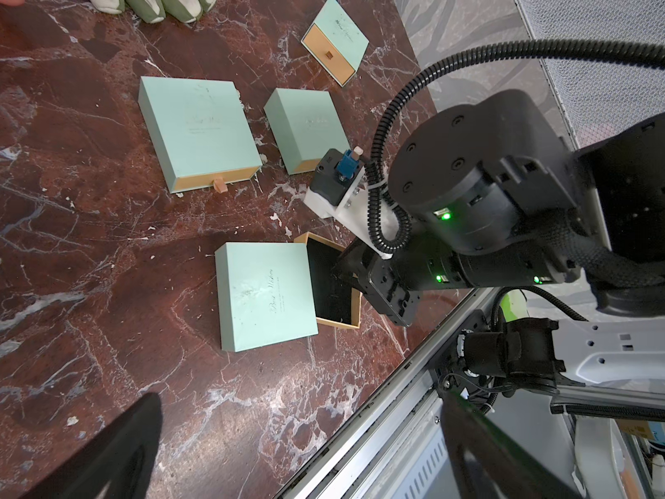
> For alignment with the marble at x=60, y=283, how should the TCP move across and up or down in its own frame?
The sideways and vertical offset from the gripper's axis to the marble at x=60, y=283 is 18.6 cm left and 3.1 cm down.
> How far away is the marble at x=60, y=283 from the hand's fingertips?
The gap between the jaw tips and the marble at x=60, y=283 is about 22.3 cm.
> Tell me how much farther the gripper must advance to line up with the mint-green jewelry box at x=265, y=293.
The mint-green jewelry box at x=265, y=293 lies ahead of the gripper tips, along the gripper axis, by 16.0 cm.
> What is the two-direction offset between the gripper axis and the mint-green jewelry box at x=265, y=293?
The in-plane displacement from the gripper axis to the mint-green jewelry box at x=265, y=293 amounts to 3.4 cm left and 7.0 cm down.
